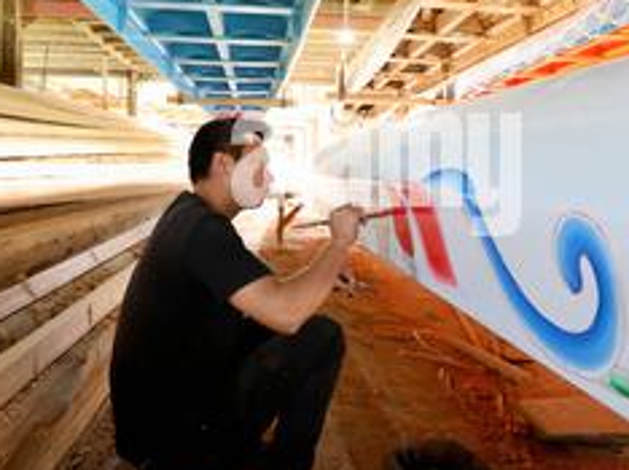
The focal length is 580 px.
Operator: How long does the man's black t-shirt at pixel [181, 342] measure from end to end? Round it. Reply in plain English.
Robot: Roughly 2 ft at its longest.
